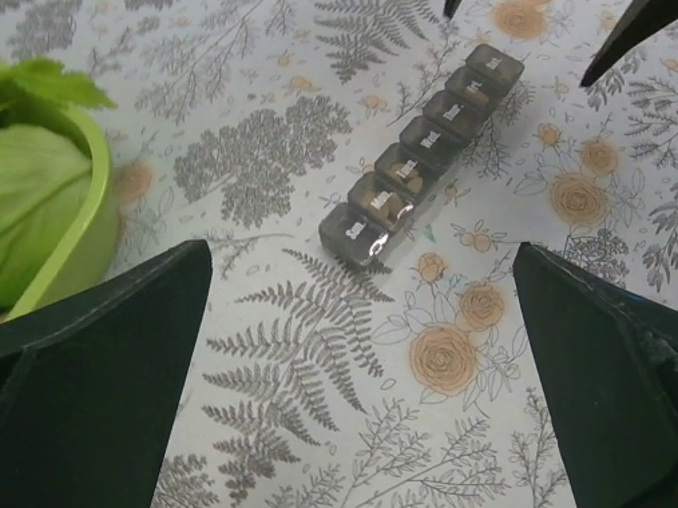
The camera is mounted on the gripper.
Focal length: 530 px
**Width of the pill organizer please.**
4.2 centimeters

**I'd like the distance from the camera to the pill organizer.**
33.5 centimeters

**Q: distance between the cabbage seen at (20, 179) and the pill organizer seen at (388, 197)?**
20.1 centimeters

